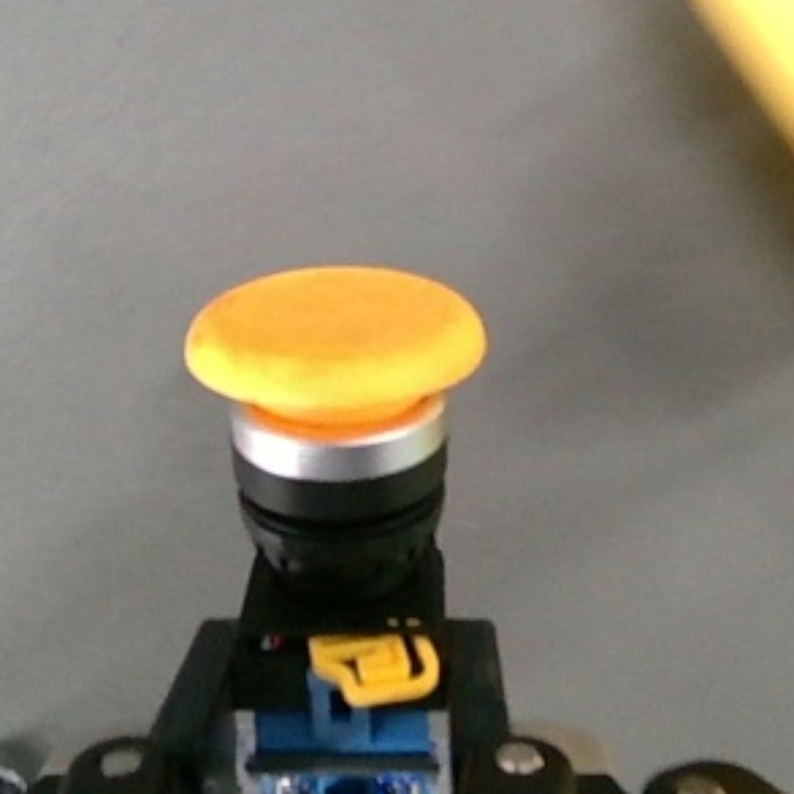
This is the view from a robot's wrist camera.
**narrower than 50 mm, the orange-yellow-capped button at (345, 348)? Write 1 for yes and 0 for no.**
1

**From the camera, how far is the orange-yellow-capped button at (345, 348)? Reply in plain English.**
The camera depth at the orange-yellow-capped button at (345, 348) is 133 mm.

